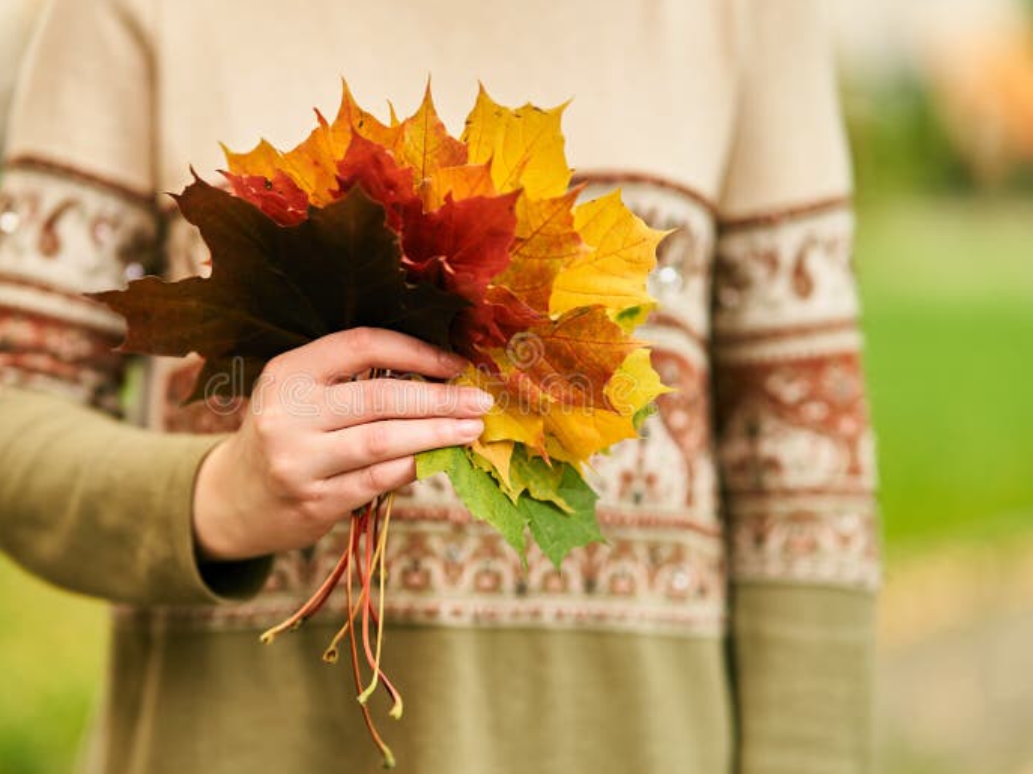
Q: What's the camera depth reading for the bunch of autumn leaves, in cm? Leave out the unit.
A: 73.7
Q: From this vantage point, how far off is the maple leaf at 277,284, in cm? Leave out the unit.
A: 75.6
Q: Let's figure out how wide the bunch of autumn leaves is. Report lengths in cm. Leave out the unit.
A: 22.7
